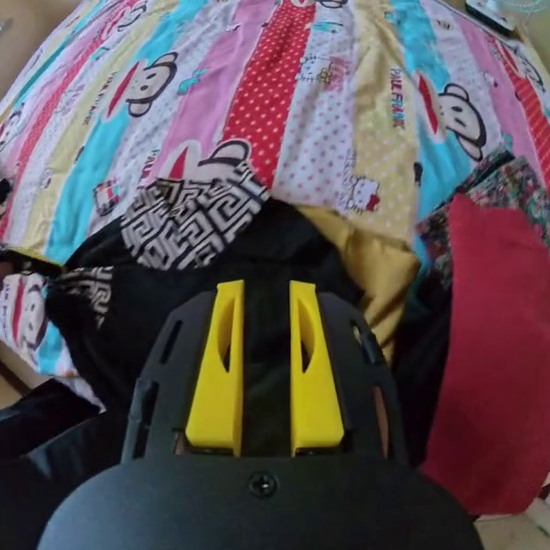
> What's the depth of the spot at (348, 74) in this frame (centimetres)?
36.5 cm.
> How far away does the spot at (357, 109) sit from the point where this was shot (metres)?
0.349 m.
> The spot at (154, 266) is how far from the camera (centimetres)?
32.2 cm.
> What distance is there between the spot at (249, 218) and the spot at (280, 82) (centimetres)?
28.2 cm.
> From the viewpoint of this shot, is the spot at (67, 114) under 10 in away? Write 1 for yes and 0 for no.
0
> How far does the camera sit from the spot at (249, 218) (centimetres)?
30.3 cm.
